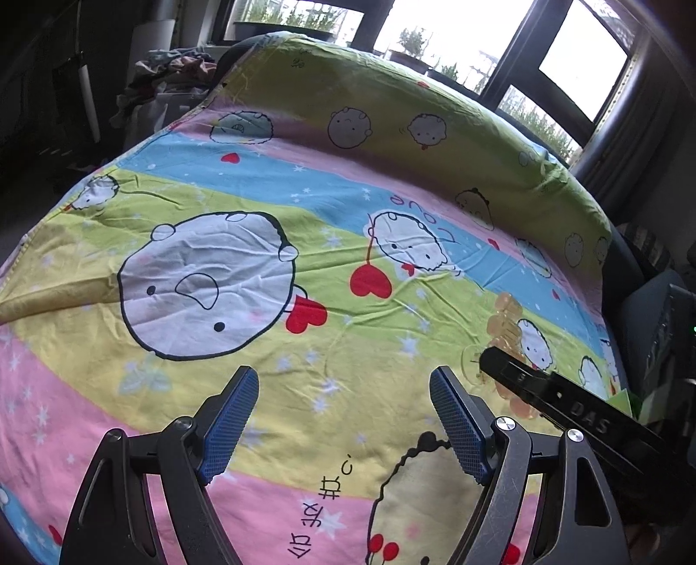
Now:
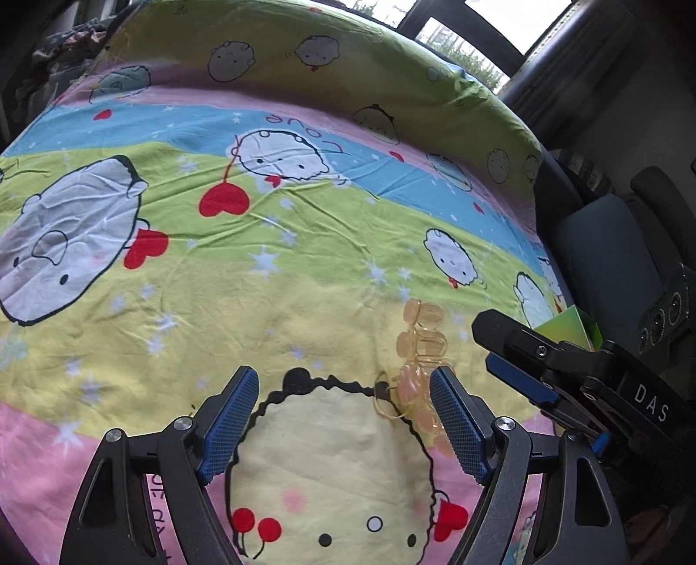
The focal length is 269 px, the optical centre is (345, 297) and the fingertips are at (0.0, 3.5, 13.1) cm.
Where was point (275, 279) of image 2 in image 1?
[417, 361]
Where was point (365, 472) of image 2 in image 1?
[461, 511]
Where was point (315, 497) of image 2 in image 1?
[426, 528]
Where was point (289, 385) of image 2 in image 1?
[421, 444]
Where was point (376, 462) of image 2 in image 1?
[470, 505]
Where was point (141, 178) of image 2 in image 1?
[290, 243]
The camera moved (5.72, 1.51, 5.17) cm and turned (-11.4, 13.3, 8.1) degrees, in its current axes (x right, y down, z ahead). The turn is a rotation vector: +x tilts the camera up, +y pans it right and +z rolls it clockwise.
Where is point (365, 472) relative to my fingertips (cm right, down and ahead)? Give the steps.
Match in image 1: (461, 511)
Lens distortion: too large to triangulate
Depth by eye ≈ 13.2 cm
Right of the camera ≈ 1.2 cm
Down from the camera ≈ 10.1 cm
Offset = (right, down, depth) - fingertips = (1.2, 10.1, 13.2) - (0.0, 3.5, 13.1) = (1.2, 6.6, 0.1) cm
Between the fingers? no
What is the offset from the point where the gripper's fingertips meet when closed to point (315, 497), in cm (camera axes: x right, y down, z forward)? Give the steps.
Match in image 1: (426, 528)
Lens distortion: too large to triangulate
Depth by eye ≈ 11.4 cm
Right of the camera ≈ -1.6 cm
Down from the camera ≈ 10.7 cm
Offset = (right, down, depth) - fingertips = (-1.6, 10.7, 11.4) - (0.0, 3.5, 13.1) = (-1.6, 7.2, -1.7) cm
Between the fingers? no
